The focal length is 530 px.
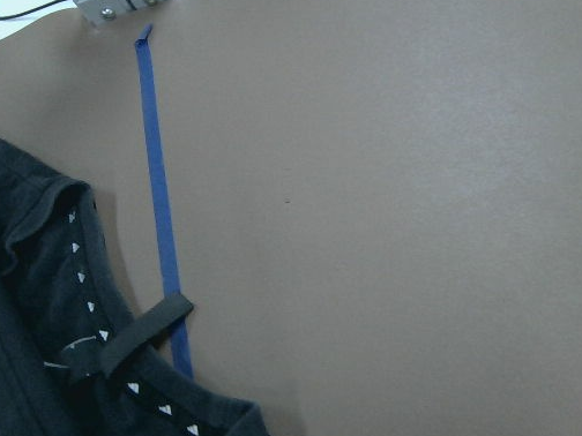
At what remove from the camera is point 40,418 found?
27.1 centimetres

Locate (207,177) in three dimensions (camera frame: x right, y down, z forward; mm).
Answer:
(-50, -24, 325)

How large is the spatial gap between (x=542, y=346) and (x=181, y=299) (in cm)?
18.4

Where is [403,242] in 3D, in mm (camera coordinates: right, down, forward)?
(58, 13, 274)

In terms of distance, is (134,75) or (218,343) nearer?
(218,343)

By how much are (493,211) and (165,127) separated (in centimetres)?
20.8

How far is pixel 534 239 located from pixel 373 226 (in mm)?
80

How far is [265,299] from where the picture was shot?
281 millimetres

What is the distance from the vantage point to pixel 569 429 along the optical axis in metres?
0.217

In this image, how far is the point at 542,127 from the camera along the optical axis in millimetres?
281

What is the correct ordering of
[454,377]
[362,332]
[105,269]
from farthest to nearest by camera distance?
[105,269] > [362,332] > [454,377]

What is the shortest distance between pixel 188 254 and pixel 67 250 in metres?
0.079

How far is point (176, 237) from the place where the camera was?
1.027 ft

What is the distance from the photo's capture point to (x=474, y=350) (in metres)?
0.242

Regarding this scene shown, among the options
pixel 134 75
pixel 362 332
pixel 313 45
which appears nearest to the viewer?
pixel 362 332

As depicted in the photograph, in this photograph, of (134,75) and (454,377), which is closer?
(454,377)

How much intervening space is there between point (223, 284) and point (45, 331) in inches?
4.25

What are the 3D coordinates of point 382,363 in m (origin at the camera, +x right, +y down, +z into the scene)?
(0.044, 0.070, 0.250)

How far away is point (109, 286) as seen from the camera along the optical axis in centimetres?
30.5

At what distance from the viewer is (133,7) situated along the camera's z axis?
39.5cm

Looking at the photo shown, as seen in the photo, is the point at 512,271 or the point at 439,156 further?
the point at 439,156

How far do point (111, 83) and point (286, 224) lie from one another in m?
0.176

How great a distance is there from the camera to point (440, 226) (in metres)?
0.272
